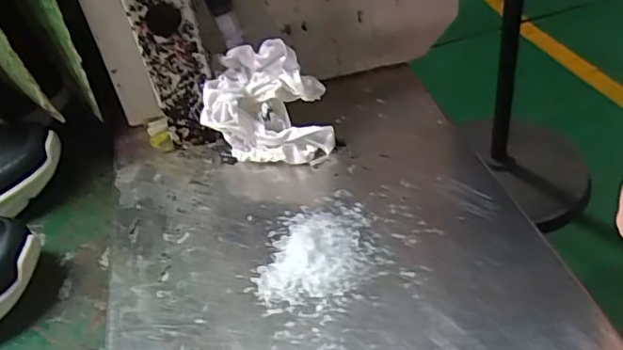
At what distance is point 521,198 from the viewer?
1206mm

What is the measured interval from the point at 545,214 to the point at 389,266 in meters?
0.993

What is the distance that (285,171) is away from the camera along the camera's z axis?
1.255 feet

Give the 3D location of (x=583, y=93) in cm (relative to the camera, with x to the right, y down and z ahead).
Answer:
(75.8, -22.7, 159.5)

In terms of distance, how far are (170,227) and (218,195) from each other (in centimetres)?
3.8

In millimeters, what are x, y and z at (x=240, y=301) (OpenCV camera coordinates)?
(-37, 66, 300)

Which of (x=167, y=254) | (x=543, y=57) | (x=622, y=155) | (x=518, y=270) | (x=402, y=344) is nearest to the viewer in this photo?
(x=402, y=344)

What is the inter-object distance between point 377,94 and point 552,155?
1.008 metres

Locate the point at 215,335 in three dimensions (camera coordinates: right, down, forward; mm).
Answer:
(-48, 80, 286)

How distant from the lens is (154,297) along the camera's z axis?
1.011ft

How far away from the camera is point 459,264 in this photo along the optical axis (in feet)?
0.988

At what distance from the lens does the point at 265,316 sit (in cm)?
29.0

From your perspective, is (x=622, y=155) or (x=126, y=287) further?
(x=622, y=155)

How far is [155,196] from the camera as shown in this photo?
1.219 ft

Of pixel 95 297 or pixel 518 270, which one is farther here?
pixel 95 297

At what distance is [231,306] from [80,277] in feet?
0.399

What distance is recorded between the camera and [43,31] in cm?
38.6

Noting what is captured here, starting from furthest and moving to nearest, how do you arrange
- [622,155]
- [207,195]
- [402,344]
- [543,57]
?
1. [543,57]
2. [622,155]
3. [207,195]
4. [402,344]

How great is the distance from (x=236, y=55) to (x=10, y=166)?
174 mm

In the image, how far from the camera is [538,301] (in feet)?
0.916

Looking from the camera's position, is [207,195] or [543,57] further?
[543,57]

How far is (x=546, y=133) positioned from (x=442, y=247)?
1256 millimetres

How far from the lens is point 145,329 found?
29.4 cm
